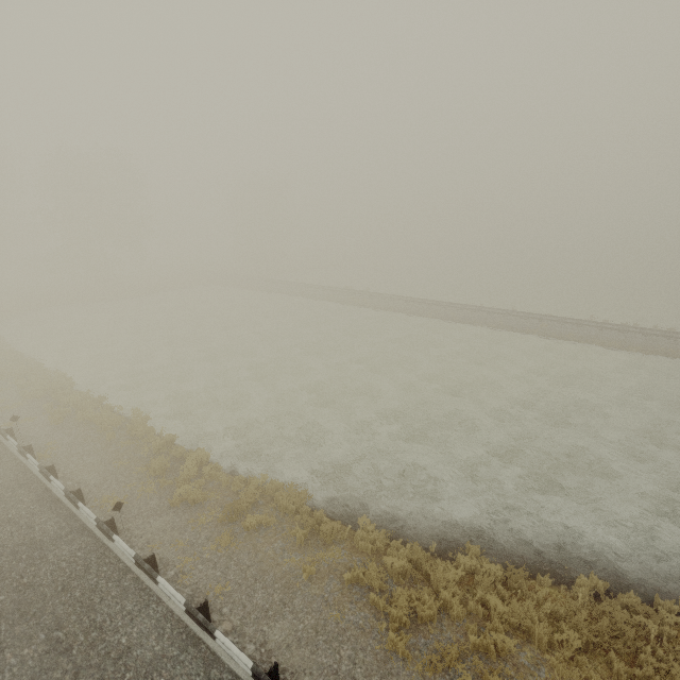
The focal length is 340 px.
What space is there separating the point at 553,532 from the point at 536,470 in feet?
10.4

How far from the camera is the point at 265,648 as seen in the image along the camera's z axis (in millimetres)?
7277

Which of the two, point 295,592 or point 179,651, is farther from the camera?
point 295,592

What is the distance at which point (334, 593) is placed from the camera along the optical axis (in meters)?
8.38

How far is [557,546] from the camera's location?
9969 mm

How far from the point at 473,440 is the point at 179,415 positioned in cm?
1409

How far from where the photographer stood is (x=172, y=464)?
12.8 meters

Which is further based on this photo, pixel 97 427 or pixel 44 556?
pixel 97 427

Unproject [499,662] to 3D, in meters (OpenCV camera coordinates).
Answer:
(3.32, 6.69, 7.05)

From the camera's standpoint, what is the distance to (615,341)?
25.7 meters

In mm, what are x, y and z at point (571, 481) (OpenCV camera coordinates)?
(8639, 5303, 12711)

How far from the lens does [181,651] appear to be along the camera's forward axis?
706 centimetres

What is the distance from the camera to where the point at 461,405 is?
1816 centimetres

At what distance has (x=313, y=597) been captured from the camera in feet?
27.2

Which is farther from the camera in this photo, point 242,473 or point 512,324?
point 512,324

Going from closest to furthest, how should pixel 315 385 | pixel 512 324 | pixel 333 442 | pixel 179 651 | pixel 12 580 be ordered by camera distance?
1. pixel 179 651
2. pixel 12 580
3. pixel 333 442
4. pixel 315 385
5. pixel 512 324

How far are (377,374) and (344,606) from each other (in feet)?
48.2

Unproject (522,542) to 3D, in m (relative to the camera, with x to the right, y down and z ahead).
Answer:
(5.41, 6.00, 10.09)

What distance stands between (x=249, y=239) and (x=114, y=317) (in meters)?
30.6

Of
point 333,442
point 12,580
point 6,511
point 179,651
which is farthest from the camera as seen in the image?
point 333,442

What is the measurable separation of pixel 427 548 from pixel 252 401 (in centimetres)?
1170
